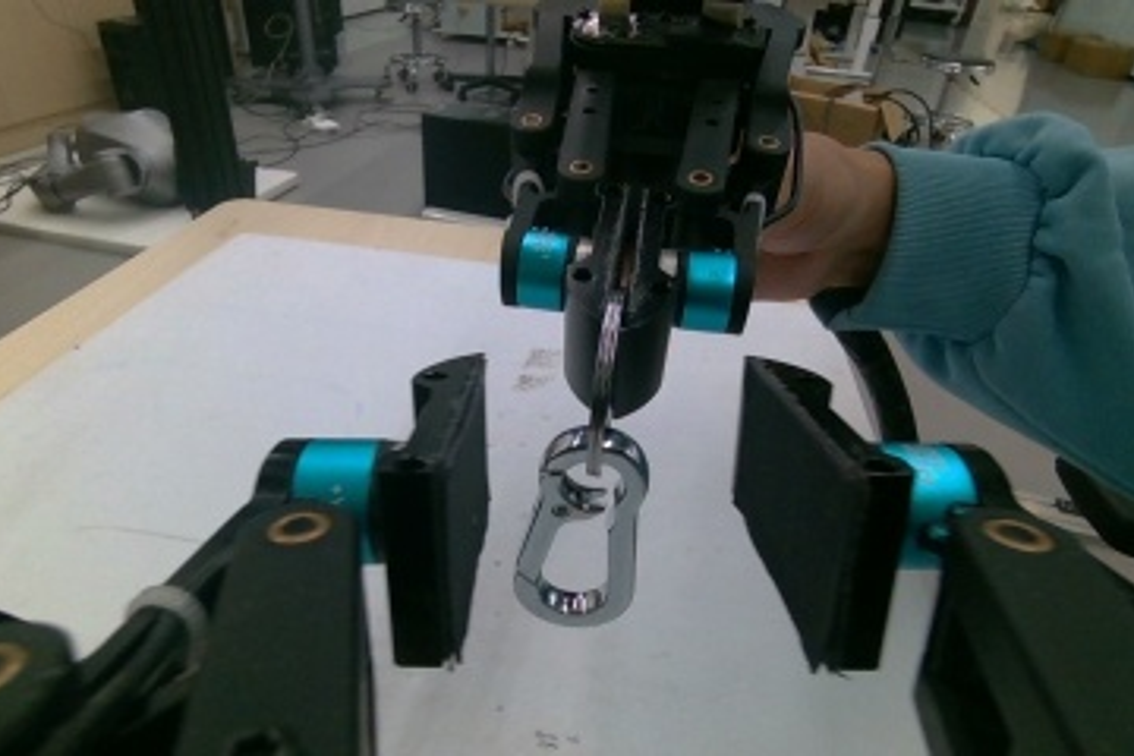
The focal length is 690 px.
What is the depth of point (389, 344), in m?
0.464
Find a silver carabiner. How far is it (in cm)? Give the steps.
Position in the image: (574, 499)
Endpoints: (533, 519), (636, 534)
Size in pixels = sqrt((636 - 533)^2 + (534 - 519)^2) = 104 px
True size ≈ 2.0 cm
Distance = focal length * true size / size in pixels = 690 * 2.0 / 104 = 13.3 cm
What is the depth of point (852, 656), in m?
0.074
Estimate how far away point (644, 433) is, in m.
0.404
